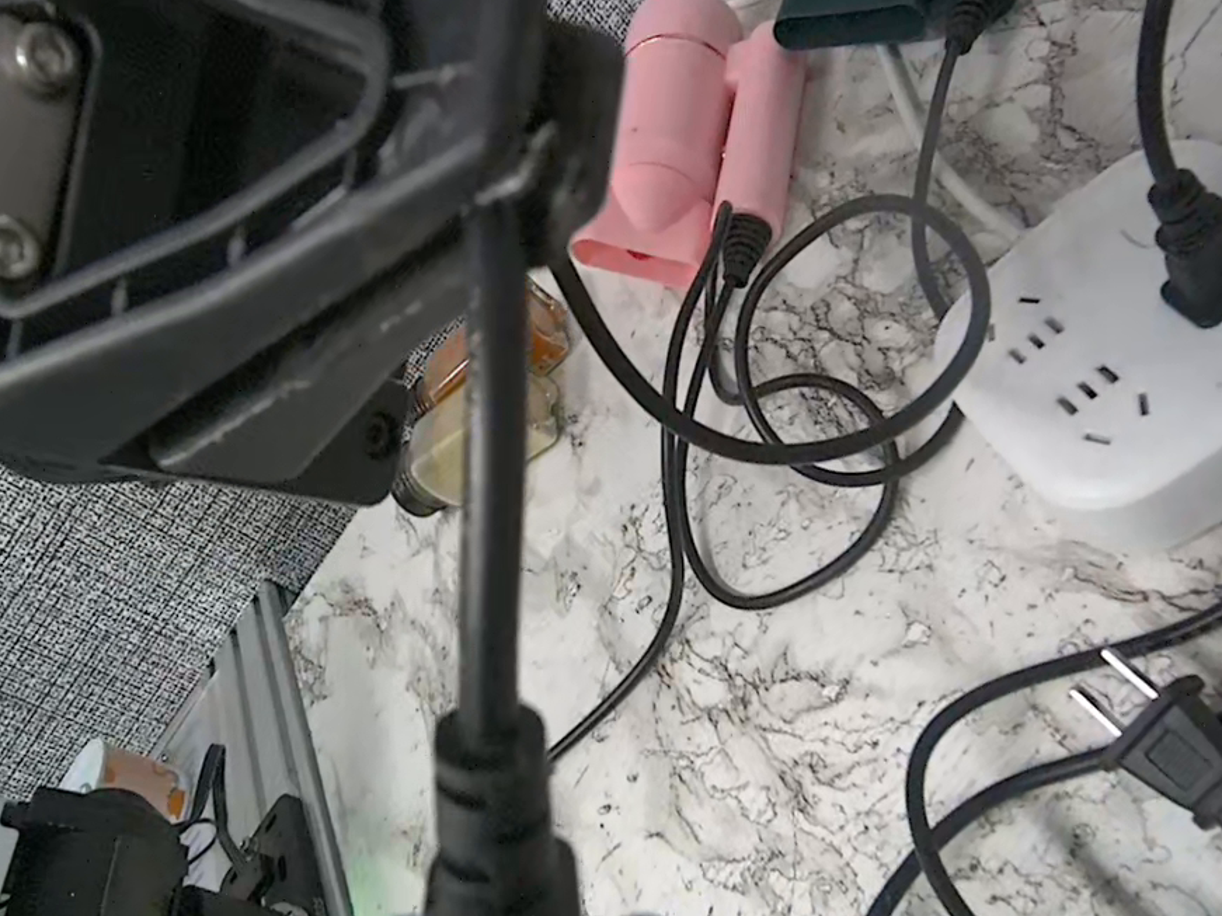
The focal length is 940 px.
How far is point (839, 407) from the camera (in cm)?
37.9
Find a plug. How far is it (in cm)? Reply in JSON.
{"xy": [1173, 744], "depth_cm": 22.0}
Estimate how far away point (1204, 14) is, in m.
0.337
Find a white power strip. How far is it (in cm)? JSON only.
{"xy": [1145, 417], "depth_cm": 25.4}
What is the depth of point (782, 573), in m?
0.361
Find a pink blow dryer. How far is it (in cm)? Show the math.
Location: (714, 83)
Endpoints: (664, 284), (734, 12)
Span in the image = sqrt((734 - 664)^2 + (284 - 12)^2) = 281 px
Physical span: about 15.4 cm
Distance = focal length * physical span / span in the image = 940 * 15.4 / 281 = 51.5 cm
